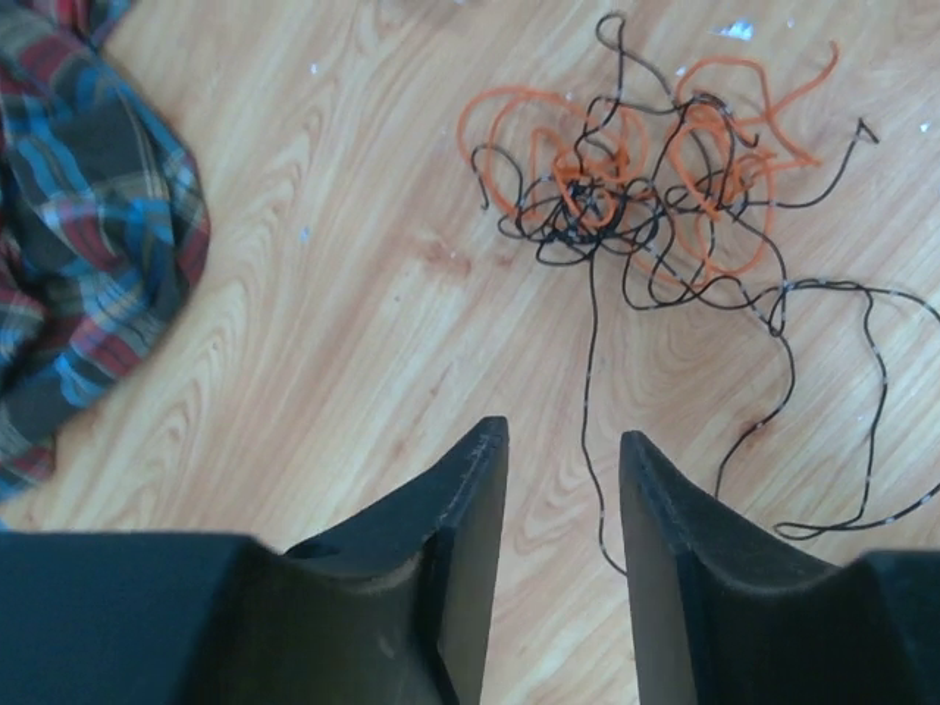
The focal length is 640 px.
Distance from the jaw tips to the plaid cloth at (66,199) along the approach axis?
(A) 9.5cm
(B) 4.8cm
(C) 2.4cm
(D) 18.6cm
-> D
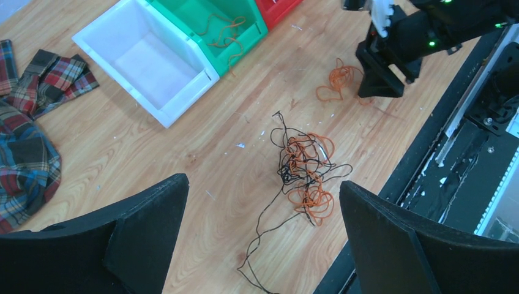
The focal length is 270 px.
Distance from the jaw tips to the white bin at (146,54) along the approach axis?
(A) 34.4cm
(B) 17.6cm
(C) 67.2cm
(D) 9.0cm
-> A
